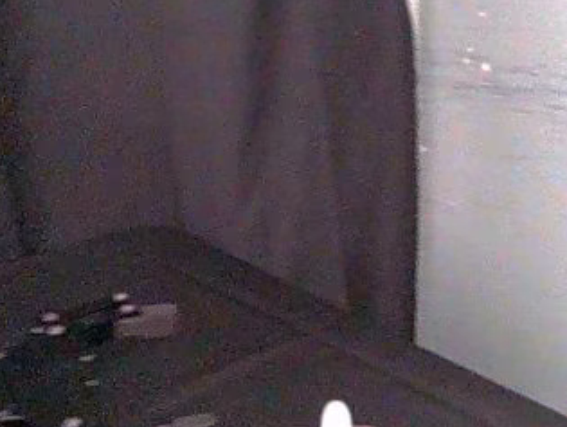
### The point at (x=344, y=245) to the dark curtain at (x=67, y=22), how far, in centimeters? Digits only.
45.0

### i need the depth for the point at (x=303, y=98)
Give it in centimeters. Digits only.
88.3

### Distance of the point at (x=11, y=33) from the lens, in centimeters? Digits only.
72.3

